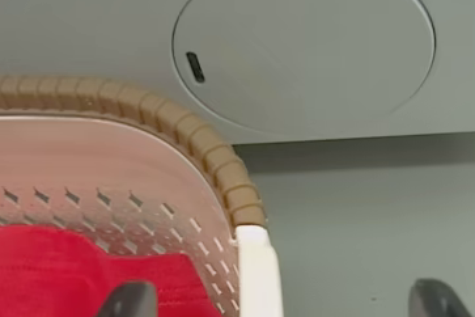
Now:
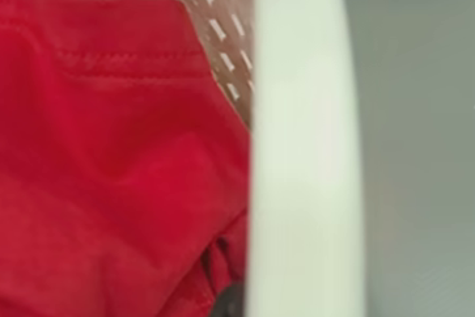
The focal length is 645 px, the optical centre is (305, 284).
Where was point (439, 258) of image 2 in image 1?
out of view
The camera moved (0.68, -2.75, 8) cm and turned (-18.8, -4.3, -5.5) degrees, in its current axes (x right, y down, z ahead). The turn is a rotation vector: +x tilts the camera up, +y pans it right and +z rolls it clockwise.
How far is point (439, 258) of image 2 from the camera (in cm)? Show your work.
Same point in image 1: out of view, so can't triangulate
Depth by eye ≈ 21.2 cm
